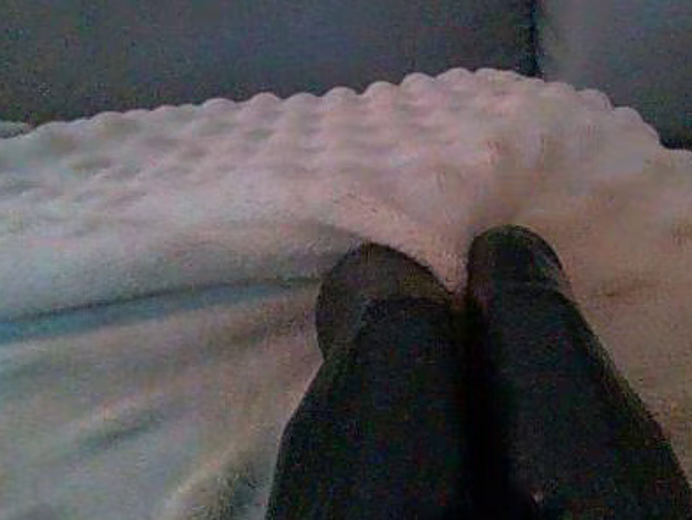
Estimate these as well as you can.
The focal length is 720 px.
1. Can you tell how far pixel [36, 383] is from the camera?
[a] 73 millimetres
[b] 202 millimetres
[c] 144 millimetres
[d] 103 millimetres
[d]
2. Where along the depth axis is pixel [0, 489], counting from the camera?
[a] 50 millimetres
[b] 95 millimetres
[b]
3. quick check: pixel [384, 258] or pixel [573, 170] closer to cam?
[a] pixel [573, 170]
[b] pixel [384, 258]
[b]
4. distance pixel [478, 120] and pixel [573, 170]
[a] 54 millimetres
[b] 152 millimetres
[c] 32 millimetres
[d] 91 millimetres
[c]
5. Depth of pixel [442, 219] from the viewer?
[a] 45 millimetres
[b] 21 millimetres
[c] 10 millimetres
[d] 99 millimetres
[d]
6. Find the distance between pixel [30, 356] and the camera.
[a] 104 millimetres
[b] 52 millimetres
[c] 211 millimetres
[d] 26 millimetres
[a]
